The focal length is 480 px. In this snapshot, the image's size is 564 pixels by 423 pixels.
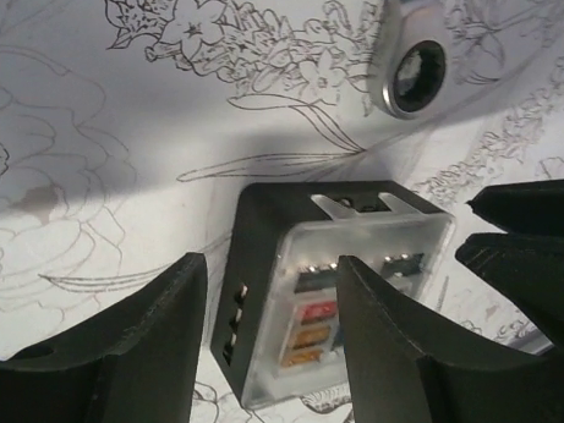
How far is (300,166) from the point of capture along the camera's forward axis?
194 millimetres

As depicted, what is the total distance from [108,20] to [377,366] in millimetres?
116

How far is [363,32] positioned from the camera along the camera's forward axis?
0.18 metres

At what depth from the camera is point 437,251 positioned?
0.669 feet

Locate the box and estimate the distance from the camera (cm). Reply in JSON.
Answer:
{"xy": [294, 290], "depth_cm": 17.2}

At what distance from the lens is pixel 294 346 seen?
188 mm

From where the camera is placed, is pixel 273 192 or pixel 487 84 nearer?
pixel 273 192

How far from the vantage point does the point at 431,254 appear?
0.20 meters

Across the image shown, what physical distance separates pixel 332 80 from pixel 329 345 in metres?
0.11

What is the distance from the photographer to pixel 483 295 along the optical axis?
32.7 cm

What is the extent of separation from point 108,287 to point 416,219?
4.70 inches

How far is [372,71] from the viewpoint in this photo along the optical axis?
0.19 m

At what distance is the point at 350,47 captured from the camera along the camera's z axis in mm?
179

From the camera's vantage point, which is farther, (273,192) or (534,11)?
(534,11)

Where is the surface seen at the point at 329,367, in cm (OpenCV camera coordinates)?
(2.0, 6.7, 20.7)

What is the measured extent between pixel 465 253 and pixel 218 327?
105 millimetres

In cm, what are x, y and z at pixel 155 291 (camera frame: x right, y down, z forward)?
(-2.9, 1.8, 10.9)

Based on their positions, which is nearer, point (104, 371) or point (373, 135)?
point (104, 371)
